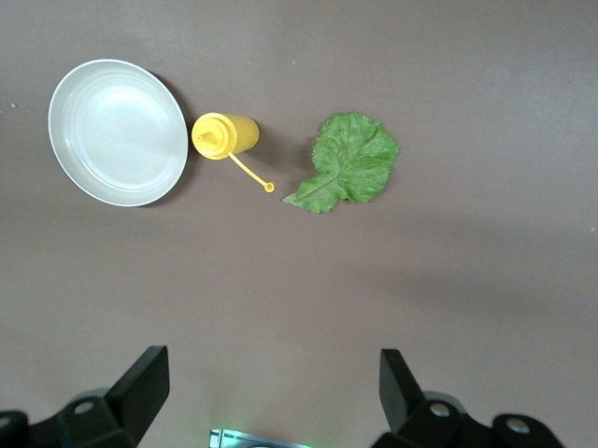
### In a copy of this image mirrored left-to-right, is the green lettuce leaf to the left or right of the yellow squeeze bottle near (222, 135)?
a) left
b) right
a

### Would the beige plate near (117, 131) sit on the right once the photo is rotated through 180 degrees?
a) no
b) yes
b

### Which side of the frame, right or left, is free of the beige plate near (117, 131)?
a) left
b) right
b

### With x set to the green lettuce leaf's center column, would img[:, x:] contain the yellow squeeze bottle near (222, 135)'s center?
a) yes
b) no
b

